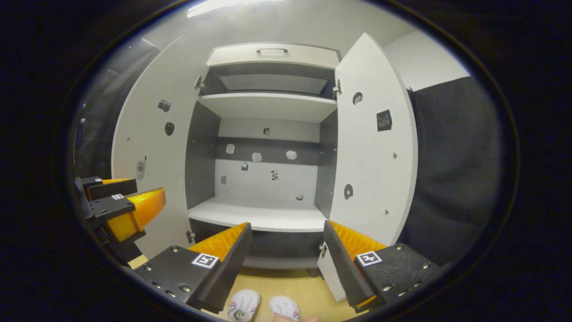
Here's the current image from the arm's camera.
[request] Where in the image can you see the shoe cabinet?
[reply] (268,107)
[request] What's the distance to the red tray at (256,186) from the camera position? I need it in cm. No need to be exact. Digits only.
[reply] Not visible.
